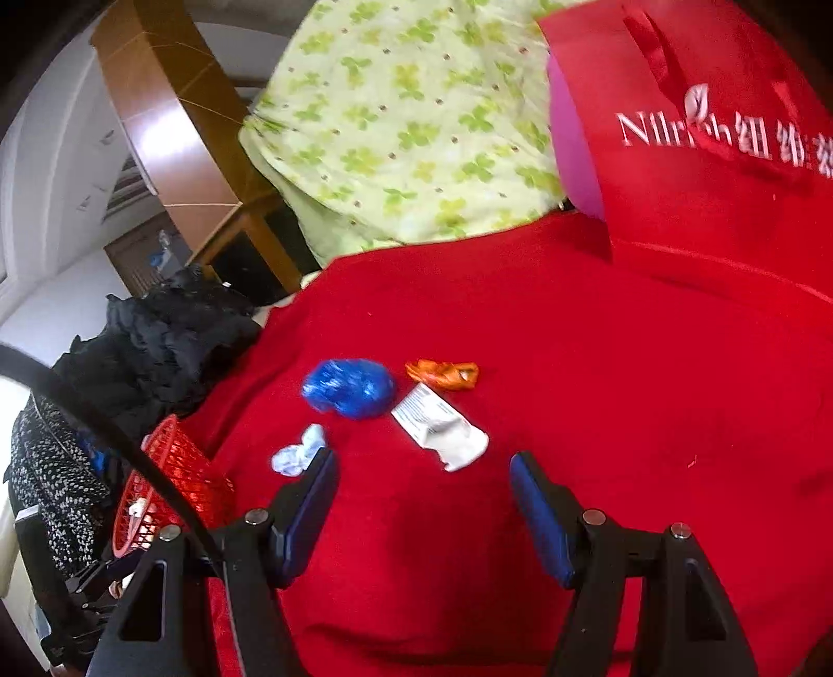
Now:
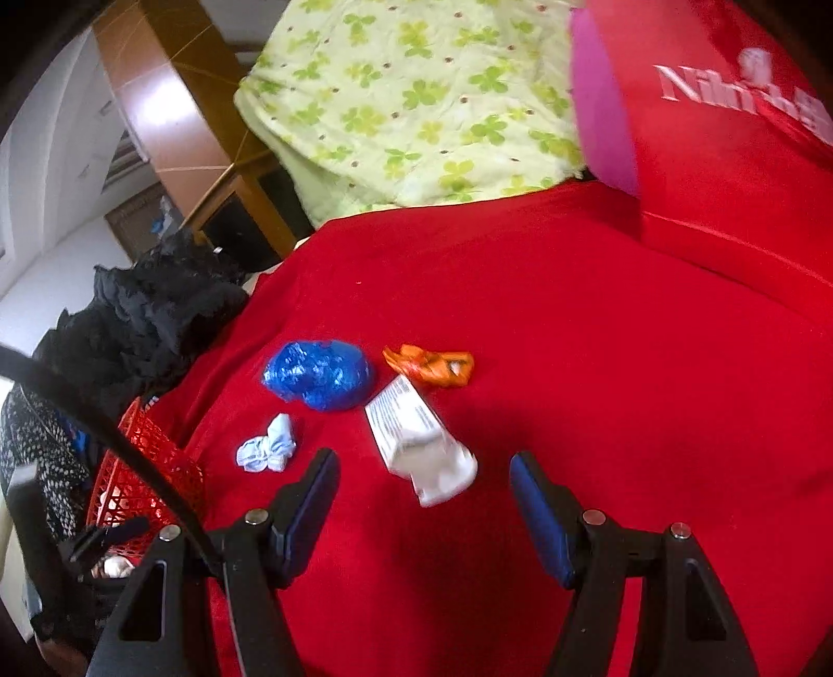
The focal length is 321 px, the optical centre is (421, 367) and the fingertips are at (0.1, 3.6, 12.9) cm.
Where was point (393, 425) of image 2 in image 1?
[422, 418]
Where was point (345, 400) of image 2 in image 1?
[374, 408]
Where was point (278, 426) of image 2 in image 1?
[312, 434]
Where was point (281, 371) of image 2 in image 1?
[320, 383]
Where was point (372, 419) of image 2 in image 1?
[401, 419]
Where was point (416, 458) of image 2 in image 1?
[442, 439]
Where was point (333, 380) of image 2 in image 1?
[364, 391]
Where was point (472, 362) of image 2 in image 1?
[477, 371]
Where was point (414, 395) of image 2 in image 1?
[434, 396]
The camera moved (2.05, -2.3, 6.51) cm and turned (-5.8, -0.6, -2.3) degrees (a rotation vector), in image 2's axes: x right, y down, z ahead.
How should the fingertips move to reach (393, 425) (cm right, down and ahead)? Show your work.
Same point in image 1: (422, 418)
Lens distortion: small
With the camera's turn undone = (422, 418) rotated by (5.8, 0.6, 2.3) degrees = (424, 385)
Shift in y = 385 - 425 = -40 px
Pixels from centre = 385 - 367 = 18 px
Depth = (focal length * move down - pixels from centre * move ahead) / shift = (321 * (-2.3) - 18 * 6.51) / (-40) = (-738.3 - 117.18) / (-40) = -855.48 / (-40) = 21.4 cm
Right of the camera = (x - centre x) * depth / focal length = (393 - 421) * 21.4 / 321 = -1.9 cm
Down from the camera = (y - centre y) * depth / focal length = (425 - 367) * 21.4 / 321 = 3.9 cm
Offset = (right, down, depth) - fingertips = (-1.9, 3.9, 21.4) - (0.1, 3.6, 12.9) = (-2.0, 0.3, 8.5) cm
Would closing now pinch that exact spot? no
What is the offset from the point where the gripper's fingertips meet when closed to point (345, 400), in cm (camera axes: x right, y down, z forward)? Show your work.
Same point in image 1: (374, 408)
Lens distortion: small
With the camera's turn undone = (374, 408) rotated by (5.8, 0.6, 2.3) degrees = (377, 373)
Shift in x = 377 - 345 = 32 px
Pixels from centre = 377 - 421 = -44 px
Depth = (focal length * move right - pixels from centre * move ahead) / shift = (321 * 2.05 - (-44) * 6.51) / 32 = (658.05 - (-286.44)) / 32 = 944.49 / 32 = 29.5 cm
Right of the camera = (x - centre x) * depth / focal length = (345 - 421) * 29.5 / 321 = -7.0 cm
Down from the camera = (y - centre y) * depth / focal length = (400 - 367) * 29.5 / 321 = 3.0 cm
Offset = (right, down, depth) - fingertips = (-7.0, 3.0, 29.5) - (0.1, 3.6, 12.9) = (-7.1, -0.6, 16.6) cm
Would closing now pinch that exact spot? no
